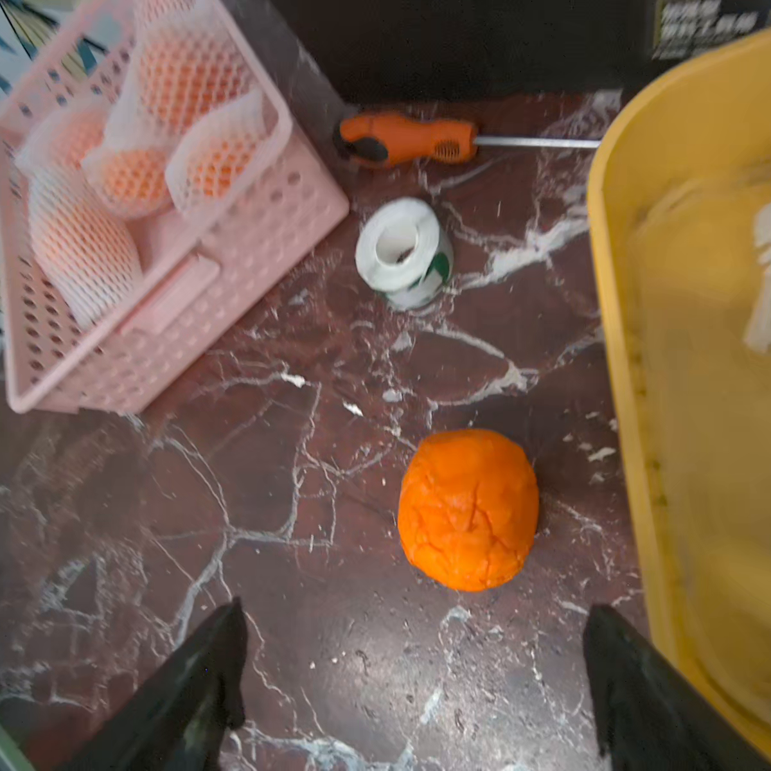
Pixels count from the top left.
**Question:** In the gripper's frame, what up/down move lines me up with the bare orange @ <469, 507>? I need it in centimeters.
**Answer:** down: 3.0 cm

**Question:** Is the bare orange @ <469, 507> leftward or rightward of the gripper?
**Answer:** right

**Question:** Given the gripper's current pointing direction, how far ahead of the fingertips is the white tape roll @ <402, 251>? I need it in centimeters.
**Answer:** around 19.8 cm

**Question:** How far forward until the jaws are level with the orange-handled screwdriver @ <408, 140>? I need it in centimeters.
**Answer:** around 24.7 cm

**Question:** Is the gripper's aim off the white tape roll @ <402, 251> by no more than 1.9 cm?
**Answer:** no

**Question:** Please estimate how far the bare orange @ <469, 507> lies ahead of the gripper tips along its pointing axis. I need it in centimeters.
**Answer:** around 6.9 cm

